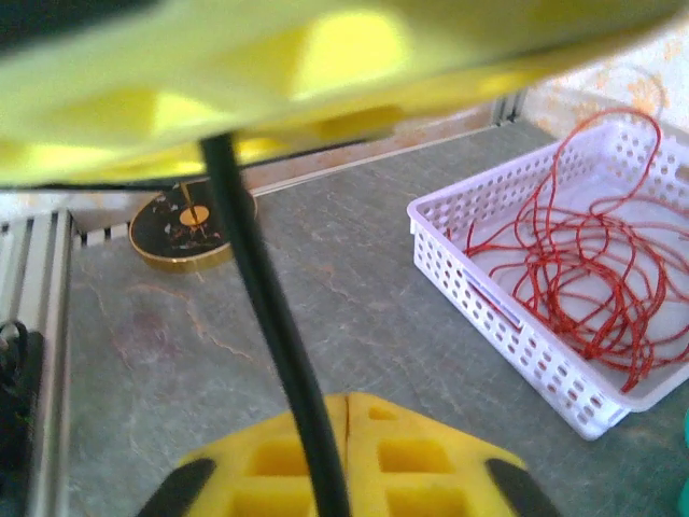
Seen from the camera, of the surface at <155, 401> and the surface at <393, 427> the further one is the surface at <155, 401>.
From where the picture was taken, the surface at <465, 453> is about 0.065 m away.
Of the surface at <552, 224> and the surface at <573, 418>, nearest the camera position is the surface at <573, 418>.
